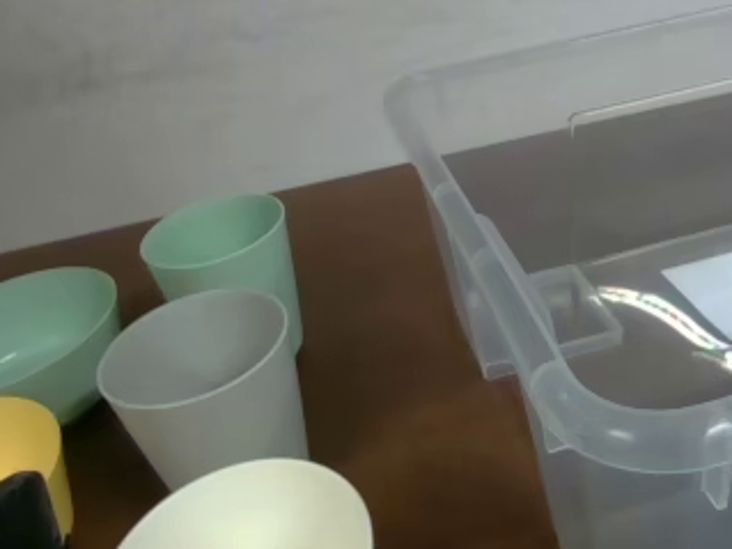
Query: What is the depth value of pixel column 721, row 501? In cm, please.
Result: It's roughly 16.6 cm from the lens.
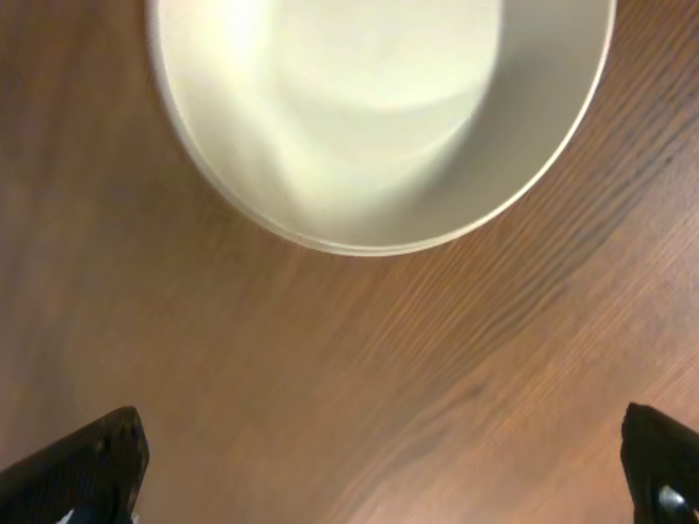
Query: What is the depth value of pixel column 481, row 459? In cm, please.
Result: It's roughly 29.0 cm from the lens.
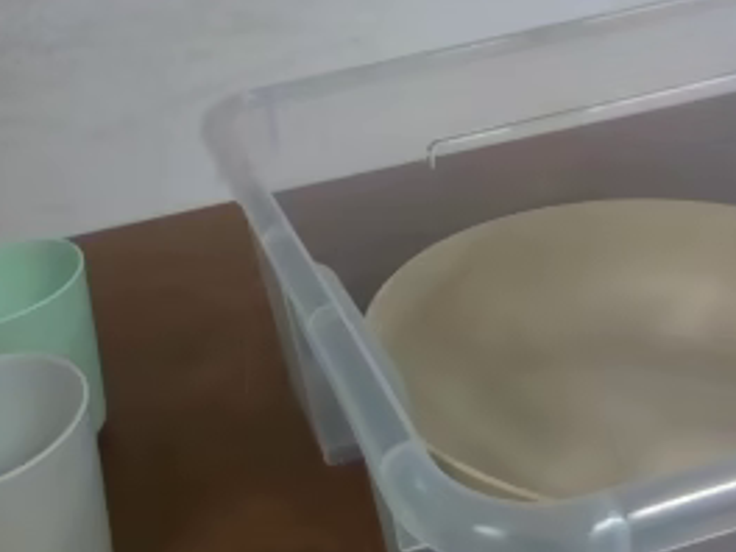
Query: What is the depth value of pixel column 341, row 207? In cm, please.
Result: It's roughly 41.2 cm from the lens.
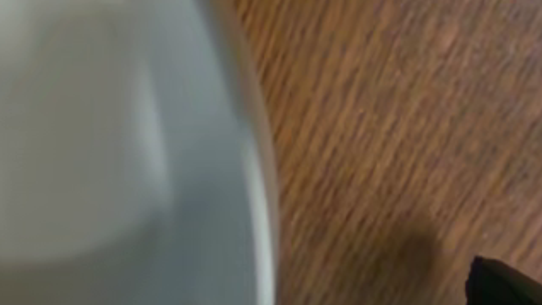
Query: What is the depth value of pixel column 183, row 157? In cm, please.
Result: It's roughly 13.0 cm from the lens.
